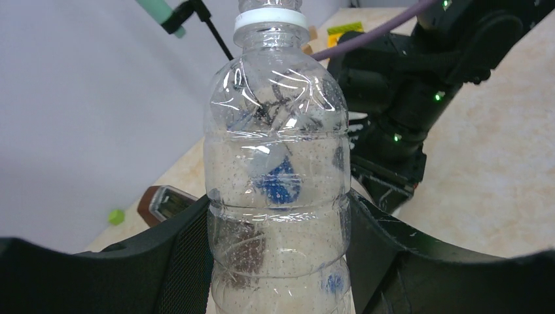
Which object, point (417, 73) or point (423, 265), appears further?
point (417, 73)

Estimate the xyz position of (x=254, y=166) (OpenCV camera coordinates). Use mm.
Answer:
(-9, 3, 96)

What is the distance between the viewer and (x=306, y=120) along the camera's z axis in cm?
9.7

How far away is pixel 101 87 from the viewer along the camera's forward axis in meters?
0.57

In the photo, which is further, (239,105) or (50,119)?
(50,119)

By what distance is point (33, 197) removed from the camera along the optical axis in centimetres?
56.2

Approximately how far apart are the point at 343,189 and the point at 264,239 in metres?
0.04

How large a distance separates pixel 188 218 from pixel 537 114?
1.745ft

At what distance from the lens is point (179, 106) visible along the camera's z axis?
0.69m

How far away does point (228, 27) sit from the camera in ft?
2.29

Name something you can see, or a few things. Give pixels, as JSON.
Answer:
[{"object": "plain clear bottle", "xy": [275, 170]}, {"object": "white ring", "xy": [271, 19]}]

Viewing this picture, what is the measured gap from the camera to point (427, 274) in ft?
0.21

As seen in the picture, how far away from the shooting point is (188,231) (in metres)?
0.09

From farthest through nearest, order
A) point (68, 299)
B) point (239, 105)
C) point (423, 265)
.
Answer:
point (239, 105) → point (423, 265) → point (68, 299)

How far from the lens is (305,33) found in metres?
0.11

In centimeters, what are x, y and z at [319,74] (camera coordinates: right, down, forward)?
(1.4, -3.0, 10.4)

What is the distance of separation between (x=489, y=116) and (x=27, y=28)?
782mm

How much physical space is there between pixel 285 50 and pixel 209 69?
2.158ft
